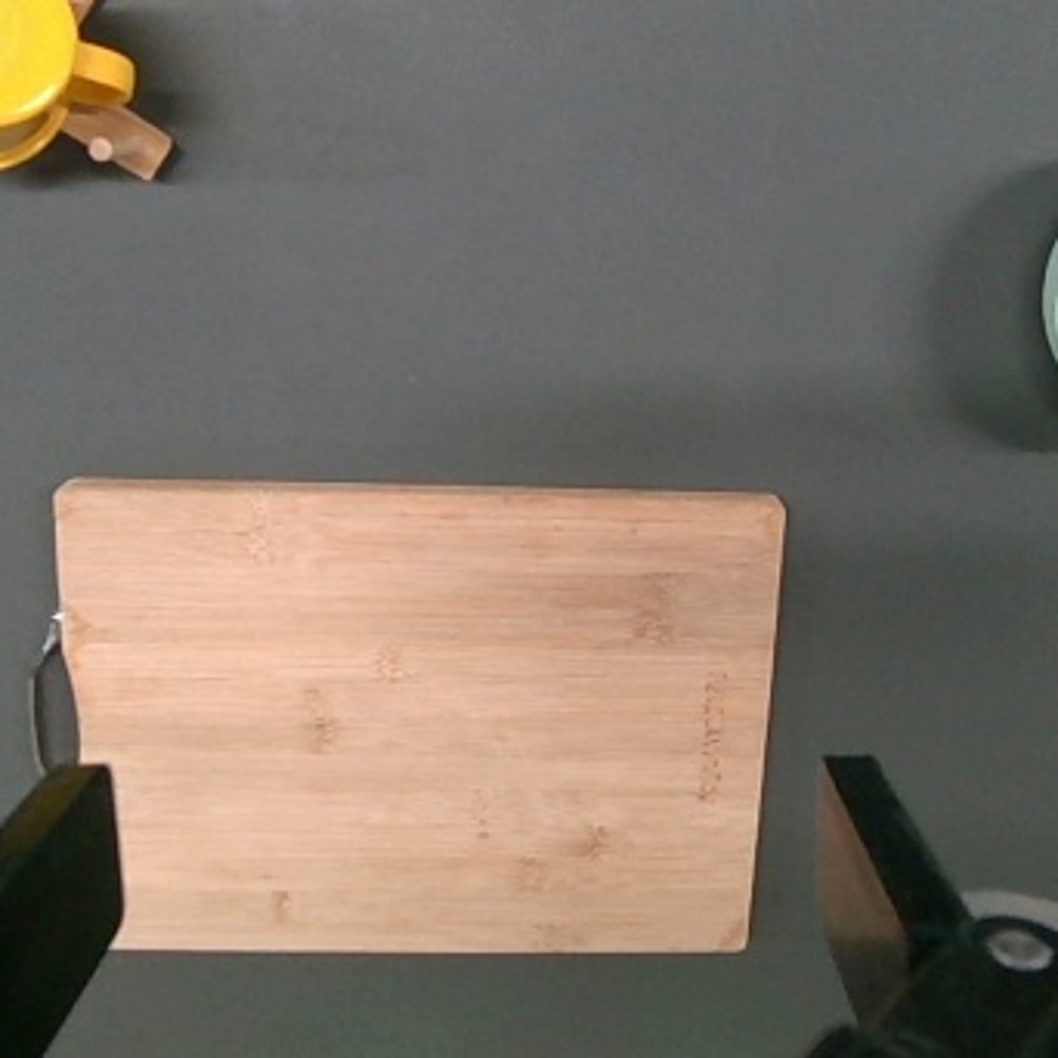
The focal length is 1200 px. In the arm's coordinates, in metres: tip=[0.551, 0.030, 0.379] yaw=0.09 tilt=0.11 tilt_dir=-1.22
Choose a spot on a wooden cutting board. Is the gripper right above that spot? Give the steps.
Wooden cutting board: at (391, 713)
Spot straight below the gripper: (499, 356)
Gap right in the picture ≈ -0.057 m
Gap up in the picture ≈ -0.169 m
Picture right, in the arm's axes = (cos(yaw), sin(yaw)) = (cos(0.09), sin(0.09)) = (0.996, 0.090)
Picture up, in the arm's axes = (-sin(yaw), cos(yaw)) = (-0.090, 0.996)
Move = gap right × picture right + gap up × picture up = -0.057 × (0.996, 0.090) + (-0.169) × (-0.090, 0.996) = (-0.042, -0.173) m
Target = tip + move = (0.551, 0.030) + (-0.042, -0.173) = (0.509, -0.143) m
Distance to move = √((-0.042)² + (-0.173)²) = 0.178 m
Lined up (within 0.02 m)? 0.178 ≥ 0.02, so no
